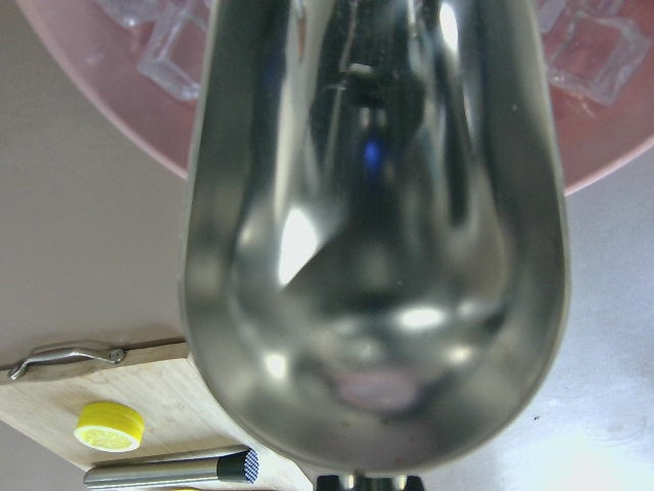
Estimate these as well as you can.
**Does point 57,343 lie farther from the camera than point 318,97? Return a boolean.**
true

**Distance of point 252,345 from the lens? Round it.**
about 13 cm

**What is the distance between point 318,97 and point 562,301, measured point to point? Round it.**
about 9 cm

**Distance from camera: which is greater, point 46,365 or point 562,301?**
point 46,365

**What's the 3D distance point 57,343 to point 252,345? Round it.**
about 35 cm

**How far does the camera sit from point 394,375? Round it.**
about 13 cm

